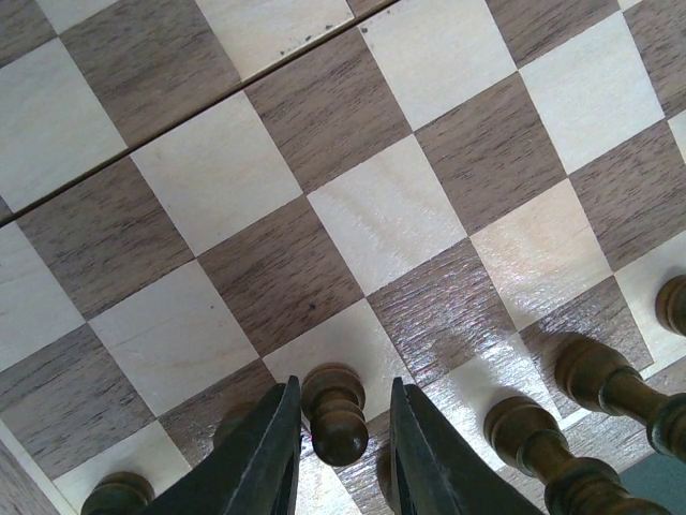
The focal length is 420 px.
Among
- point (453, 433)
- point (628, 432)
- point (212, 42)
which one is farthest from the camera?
point (628, 432)

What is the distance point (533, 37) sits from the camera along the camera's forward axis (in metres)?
0.103

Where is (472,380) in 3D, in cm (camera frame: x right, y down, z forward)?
(3.4, 3.2, 11.3)

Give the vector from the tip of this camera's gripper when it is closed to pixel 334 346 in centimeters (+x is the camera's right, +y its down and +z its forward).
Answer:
(-0.3, -1.1, 1.2)

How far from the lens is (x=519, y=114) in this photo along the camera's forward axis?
0.105m

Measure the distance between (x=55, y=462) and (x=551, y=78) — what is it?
157mm

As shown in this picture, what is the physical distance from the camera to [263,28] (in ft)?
0.318

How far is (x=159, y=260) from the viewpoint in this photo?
0.331 feet

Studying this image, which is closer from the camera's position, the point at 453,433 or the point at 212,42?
the point at 453,433

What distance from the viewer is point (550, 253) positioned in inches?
4.34

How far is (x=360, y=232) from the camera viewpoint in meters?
0.105

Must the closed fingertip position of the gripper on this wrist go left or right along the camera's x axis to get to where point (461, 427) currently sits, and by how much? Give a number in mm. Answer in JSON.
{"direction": "right", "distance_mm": 31}

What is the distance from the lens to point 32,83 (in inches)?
3.69

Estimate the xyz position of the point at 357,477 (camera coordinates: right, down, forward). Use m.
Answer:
(0.003, 0.059, 0.113)

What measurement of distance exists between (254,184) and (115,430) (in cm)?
7.1

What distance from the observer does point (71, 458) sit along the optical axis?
4.12 inches

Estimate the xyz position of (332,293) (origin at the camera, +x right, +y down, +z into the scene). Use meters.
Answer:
(-0.003, 0.008, 0.106)

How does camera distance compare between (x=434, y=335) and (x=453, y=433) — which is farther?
(x=434, y=335)

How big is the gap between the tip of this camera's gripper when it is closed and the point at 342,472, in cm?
2.9

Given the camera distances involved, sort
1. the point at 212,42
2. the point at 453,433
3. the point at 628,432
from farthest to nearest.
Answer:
the point at 628,432 > the point at 212,42 > the point at 453,433

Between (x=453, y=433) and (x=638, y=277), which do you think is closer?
(x=453, y=433)

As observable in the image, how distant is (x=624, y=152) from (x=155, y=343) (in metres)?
0.129

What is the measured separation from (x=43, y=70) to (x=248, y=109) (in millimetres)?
46

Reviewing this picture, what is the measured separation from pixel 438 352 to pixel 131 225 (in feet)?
0.272

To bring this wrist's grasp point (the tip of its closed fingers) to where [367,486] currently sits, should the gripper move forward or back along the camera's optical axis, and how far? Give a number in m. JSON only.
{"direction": "forward", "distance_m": 0.018}

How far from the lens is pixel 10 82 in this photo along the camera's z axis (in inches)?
3.67

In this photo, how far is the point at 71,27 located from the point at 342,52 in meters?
0.061
